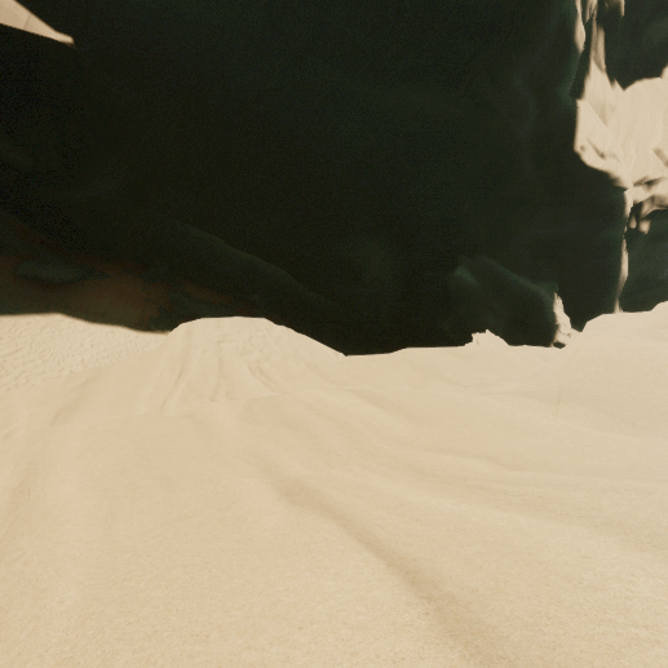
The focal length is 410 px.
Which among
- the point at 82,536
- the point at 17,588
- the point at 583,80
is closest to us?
the point at 17,588

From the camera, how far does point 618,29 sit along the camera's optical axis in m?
44.7

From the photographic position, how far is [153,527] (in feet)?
8.39

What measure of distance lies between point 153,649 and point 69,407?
11564 mm

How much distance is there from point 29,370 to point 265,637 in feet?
79.3

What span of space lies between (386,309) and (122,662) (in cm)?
3371

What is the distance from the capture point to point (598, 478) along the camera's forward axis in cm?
229

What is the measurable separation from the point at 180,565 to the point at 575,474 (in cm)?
232

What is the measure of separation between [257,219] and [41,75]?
41.7ft

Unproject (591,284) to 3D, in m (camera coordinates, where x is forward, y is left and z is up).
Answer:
(46.86, -29.45, 5.49)

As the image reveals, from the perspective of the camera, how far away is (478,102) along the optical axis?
29.9m

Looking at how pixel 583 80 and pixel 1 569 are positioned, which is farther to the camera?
pixel 583 80

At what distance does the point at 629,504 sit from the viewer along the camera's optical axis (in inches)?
70.9

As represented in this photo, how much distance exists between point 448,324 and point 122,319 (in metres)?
23.4

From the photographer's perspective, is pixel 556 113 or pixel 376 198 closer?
pixel 376 198

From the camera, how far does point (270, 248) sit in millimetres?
28129

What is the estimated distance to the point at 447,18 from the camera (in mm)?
26387

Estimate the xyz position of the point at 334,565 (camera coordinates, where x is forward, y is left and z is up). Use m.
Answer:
(1.63, 0.00, -0.95)

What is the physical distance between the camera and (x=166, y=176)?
85.0ft

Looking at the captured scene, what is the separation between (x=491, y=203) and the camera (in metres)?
37.1

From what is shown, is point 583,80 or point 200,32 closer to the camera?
point 200,32

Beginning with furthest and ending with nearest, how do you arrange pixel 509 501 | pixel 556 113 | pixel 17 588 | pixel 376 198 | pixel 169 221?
pixel 556 113, pixel 376 198, pixel 169 221, pixel 17 588, pixel 509 501

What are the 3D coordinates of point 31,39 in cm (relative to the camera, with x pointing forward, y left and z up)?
(2101, 1437, 1395)
